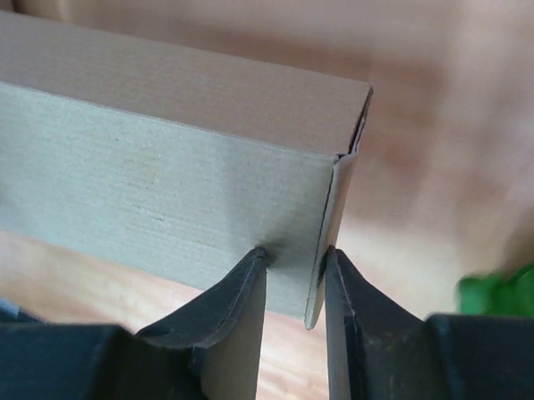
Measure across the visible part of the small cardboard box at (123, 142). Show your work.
Real size ≈ 9.7 cm
Opposite edges: (97, 256), (147, 40)
Size in pixels = √((147 - 97)² + (256 - 40)²) = 222 px
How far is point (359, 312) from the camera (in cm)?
8.4
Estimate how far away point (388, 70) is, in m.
0.19
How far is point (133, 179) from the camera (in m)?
0.14
